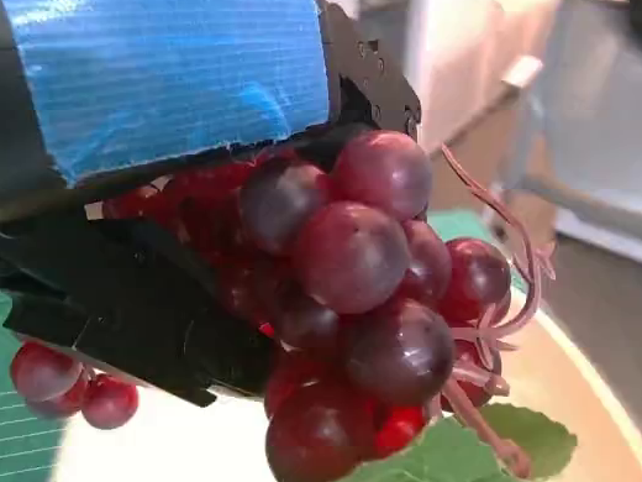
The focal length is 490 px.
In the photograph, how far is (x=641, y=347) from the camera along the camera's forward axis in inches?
48.97

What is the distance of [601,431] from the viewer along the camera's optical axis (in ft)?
0.726

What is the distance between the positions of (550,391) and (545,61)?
878 millimetres

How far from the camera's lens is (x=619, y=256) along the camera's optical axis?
1.542m

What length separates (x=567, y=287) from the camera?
1.430 m

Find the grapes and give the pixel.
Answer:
(359, 302)

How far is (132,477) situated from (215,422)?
0.160ft

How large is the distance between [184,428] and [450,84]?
1.839 m

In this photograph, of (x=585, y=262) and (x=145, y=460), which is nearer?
(x=145, y=460)

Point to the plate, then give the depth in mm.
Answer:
[605, 427], 220 mm

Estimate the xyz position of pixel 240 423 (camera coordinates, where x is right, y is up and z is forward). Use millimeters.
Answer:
(-43, -96, 258)

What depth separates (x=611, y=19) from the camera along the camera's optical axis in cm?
82.6

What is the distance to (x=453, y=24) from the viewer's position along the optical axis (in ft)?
5.492

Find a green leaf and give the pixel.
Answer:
(431, 476)

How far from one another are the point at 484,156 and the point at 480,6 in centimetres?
57.9

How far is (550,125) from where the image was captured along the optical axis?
986mm

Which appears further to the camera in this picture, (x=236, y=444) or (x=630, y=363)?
(x=630, y=363)

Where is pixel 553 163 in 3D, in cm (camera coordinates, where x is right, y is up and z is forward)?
(49.7, 16.5, 101.6)

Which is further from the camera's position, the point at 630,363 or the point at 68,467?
the point at 630,363

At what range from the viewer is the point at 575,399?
23.6 centimetres
